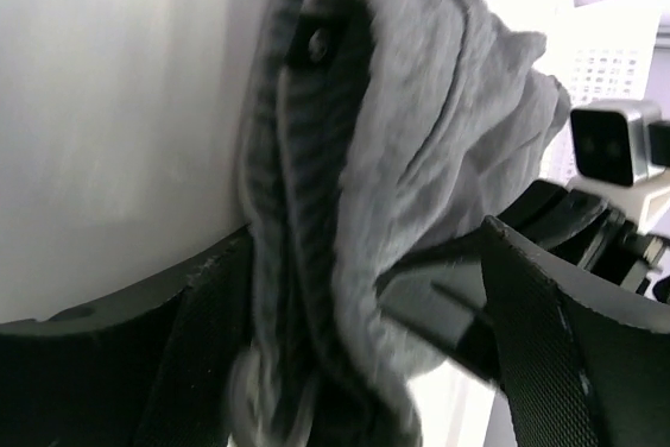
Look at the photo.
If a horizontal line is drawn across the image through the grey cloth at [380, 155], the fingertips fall below it.
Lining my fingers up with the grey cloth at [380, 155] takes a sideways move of 4 mm to the right.
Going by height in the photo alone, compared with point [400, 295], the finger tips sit higher.
